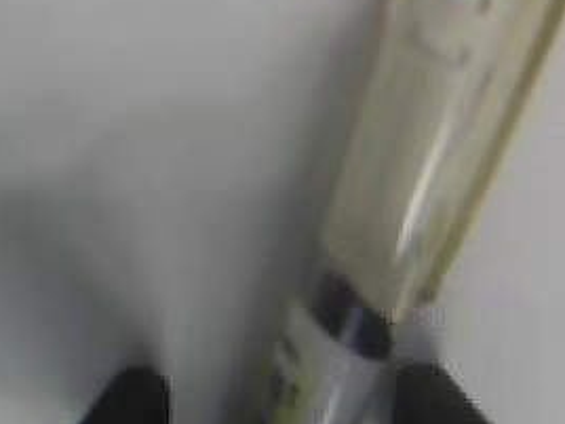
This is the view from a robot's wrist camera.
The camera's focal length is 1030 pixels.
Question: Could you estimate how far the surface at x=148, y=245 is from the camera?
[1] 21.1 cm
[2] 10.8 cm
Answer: [2] 10.8 cm

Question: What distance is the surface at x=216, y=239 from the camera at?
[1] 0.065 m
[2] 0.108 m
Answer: [2] 0.108 m

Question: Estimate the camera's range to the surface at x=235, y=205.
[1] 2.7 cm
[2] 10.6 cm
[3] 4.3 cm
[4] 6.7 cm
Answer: [2] 10.6 cm

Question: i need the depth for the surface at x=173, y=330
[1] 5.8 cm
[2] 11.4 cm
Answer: [2] 11.4 cm

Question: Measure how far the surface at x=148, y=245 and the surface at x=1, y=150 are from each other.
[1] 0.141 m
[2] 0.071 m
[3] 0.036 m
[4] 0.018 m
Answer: [4] 0.018 m

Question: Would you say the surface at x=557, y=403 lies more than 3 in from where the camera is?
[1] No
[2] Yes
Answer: [2] Yes

